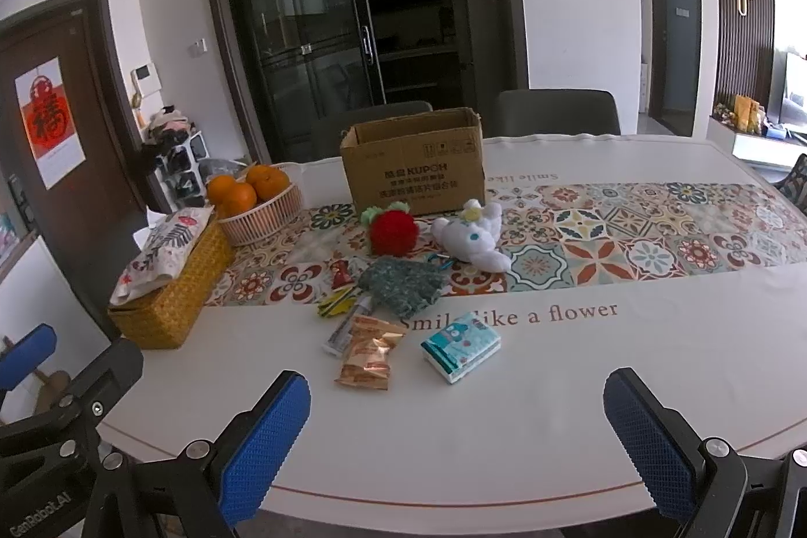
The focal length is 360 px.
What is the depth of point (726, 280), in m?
0.42
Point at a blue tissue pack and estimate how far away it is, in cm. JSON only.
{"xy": [467, 342], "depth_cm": 37.3}
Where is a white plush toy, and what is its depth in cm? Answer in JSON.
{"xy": [471, 240], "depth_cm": 48.5}
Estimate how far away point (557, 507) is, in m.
0.25
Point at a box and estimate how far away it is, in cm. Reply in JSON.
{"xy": [422, 162], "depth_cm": 56.2}
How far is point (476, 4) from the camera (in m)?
1.46
